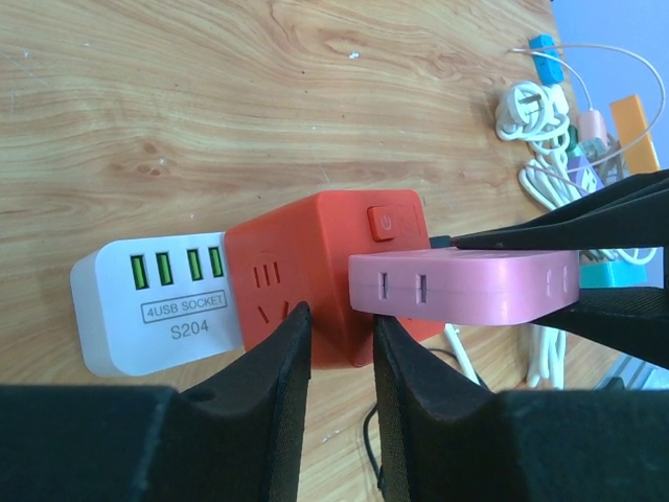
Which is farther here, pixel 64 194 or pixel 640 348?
pixel 64 194

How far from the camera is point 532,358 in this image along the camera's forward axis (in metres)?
0.41

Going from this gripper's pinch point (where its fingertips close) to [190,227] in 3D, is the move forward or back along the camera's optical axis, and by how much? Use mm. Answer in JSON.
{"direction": "forward", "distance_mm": 65}

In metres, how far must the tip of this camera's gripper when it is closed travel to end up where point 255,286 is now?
0.04

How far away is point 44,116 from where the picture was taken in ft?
0.59

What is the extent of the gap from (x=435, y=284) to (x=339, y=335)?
0.04 metres

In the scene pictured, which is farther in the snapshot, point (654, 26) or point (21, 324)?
point (654, 26)

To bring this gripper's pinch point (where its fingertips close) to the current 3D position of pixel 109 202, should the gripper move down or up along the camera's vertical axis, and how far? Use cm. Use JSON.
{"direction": "up", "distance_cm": 4.0}

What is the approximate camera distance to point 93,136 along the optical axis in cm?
19.2

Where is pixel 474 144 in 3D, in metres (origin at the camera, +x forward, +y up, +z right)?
(0.427, 0.101, 0.133)

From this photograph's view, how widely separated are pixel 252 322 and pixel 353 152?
6.57 inches

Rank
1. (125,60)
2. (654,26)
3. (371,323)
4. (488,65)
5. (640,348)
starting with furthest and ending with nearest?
(654,26) > (488,65) > (125,60) > (371,323) > (640,348)

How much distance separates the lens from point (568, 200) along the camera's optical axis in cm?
48.9

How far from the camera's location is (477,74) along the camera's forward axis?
1.513 ft

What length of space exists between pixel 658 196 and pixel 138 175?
0.633 feet

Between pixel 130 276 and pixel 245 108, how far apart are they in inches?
5.01

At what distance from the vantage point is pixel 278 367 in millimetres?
92

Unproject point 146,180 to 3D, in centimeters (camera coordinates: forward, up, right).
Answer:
(20.4, 3.2, -8.4)

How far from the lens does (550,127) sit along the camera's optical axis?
0.49 meters

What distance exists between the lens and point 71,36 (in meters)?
0.19

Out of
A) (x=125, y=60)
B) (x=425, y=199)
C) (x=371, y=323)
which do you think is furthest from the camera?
(x=425, y=199)

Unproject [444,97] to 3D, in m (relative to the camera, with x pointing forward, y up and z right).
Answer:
(0.406, 0.138, 0.100)

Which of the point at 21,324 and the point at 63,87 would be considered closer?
the point at 21,324

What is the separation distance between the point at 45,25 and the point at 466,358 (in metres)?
0.32

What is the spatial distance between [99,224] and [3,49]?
74 millimetres

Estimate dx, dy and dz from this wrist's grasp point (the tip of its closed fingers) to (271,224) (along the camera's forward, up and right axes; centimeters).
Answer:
(1.2, 2.9, -2.5)

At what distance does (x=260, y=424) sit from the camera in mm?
53
